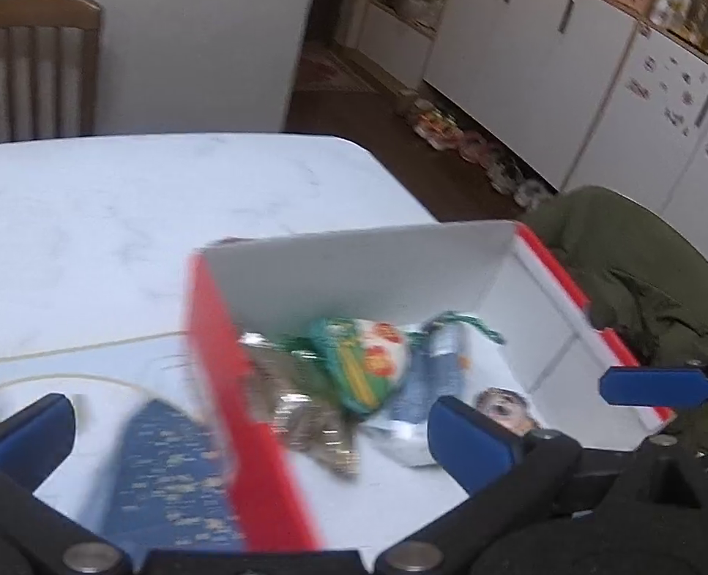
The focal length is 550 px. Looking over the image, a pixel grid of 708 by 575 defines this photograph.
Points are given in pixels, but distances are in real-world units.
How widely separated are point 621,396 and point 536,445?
0.161 m

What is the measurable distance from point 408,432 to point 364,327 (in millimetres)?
82

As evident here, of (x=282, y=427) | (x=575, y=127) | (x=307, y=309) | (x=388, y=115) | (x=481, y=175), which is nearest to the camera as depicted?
(x=282, y=427)

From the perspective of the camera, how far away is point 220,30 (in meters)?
1.199

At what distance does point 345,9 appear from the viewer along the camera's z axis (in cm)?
296.5

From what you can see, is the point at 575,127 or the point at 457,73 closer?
the point at 575,127

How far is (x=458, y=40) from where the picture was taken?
2.391 m

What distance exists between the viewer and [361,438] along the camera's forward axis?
0.381 meters

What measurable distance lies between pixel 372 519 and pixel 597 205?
25.91 inches

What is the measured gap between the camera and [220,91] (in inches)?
52.16

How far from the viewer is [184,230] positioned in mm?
487

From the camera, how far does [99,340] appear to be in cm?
37.4

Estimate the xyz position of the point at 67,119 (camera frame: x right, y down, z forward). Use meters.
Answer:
(-0.624, -0.377, 1.052)

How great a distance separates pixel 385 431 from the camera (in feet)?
1.203

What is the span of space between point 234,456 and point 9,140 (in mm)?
1057

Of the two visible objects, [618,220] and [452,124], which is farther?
[452,124]

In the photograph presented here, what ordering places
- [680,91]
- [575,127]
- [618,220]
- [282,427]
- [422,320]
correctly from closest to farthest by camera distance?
[282,427], [422,320], [618,220], [680,91], [575,127]

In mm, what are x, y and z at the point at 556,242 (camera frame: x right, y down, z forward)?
(333, -70, 850)

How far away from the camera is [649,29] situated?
1.604 metres

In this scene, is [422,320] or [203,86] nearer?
[422,320]

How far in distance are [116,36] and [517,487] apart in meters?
1.287

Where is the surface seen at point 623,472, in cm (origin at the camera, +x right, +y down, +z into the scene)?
(4.9, 3.2, 8.4)

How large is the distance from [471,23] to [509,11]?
0.240 metres
